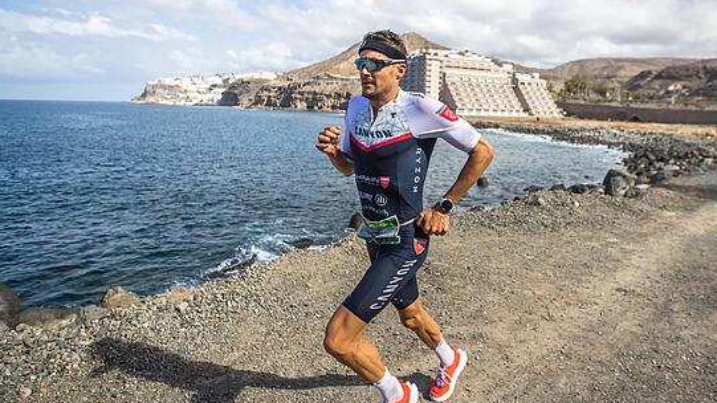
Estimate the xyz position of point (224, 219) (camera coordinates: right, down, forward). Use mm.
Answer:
(-6233, 897, 23040)

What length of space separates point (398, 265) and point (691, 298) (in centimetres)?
589

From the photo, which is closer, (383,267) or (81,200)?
(383,267)

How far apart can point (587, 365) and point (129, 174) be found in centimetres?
4003

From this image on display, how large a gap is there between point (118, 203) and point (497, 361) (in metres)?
27.1

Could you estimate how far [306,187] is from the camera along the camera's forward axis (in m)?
31.7

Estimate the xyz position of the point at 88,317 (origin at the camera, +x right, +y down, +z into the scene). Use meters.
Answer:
(-4.22, 1.85, 7.84)

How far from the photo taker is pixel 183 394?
17.0ft

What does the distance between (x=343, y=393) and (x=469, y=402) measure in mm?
1351

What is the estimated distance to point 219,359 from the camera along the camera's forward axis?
5.92m

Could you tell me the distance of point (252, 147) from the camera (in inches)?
2454

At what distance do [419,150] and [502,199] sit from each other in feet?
77.0

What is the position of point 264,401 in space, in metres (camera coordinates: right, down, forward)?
(-0.97, 2.11, 4.94)

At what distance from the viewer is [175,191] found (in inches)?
1239

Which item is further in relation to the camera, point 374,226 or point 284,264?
point 284,264

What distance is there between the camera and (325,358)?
226 inches

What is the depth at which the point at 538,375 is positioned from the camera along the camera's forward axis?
4.98 meters

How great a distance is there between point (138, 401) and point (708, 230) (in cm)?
1284

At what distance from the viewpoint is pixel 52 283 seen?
15.7 metres

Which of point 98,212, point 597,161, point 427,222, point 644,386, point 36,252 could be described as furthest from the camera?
point 597,161

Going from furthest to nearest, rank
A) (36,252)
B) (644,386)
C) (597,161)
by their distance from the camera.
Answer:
(597,161) → (36,252) → (644,386)

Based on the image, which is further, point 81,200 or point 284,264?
point 81,200

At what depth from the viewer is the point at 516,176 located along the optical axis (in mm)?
34787
